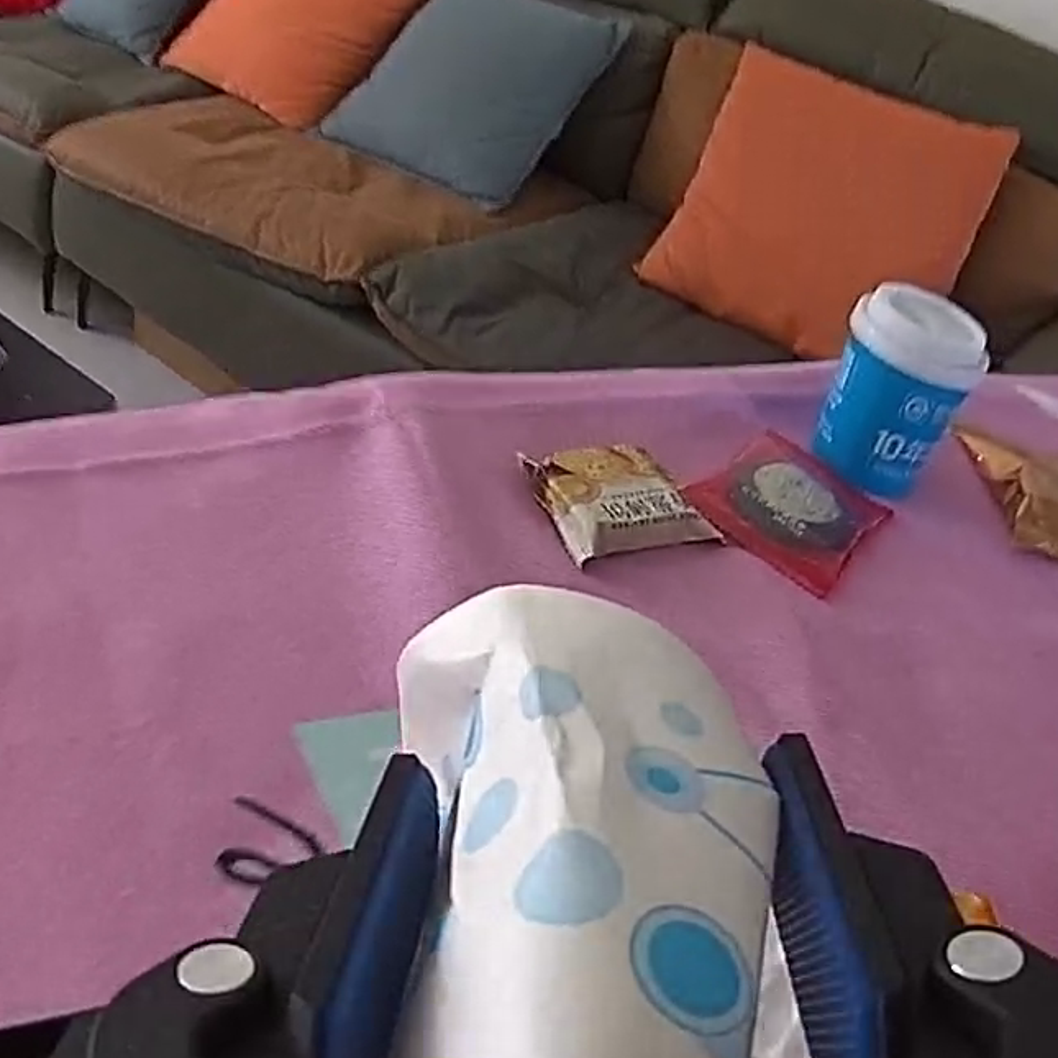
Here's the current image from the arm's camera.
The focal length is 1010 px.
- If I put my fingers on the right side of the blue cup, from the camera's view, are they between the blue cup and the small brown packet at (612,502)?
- No.
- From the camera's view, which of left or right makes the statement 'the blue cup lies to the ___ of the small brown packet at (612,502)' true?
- Right.
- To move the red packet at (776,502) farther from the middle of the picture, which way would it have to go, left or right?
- Right.
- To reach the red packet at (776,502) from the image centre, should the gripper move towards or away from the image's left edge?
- Away from.
